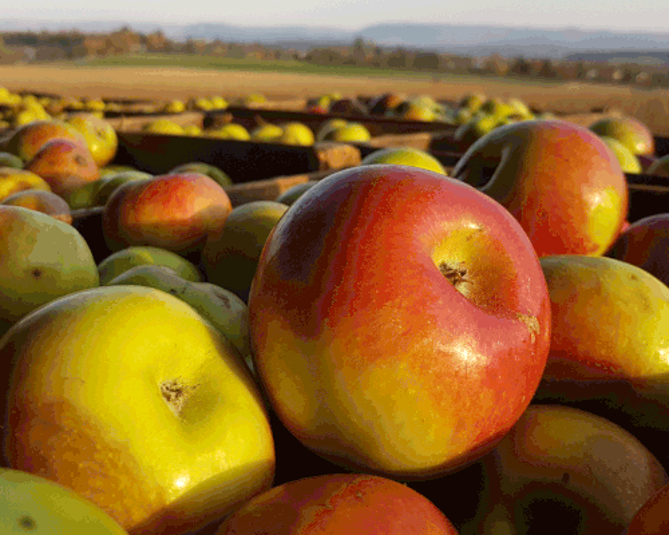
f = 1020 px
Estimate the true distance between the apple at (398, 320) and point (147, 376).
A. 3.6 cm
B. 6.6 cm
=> B
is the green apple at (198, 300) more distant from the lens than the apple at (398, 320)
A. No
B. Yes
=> B
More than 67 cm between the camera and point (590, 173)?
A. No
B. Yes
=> A
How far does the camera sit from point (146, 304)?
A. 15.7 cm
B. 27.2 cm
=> B
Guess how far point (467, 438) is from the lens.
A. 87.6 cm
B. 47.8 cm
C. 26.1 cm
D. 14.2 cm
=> C
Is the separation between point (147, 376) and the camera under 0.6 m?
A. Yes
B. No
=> A
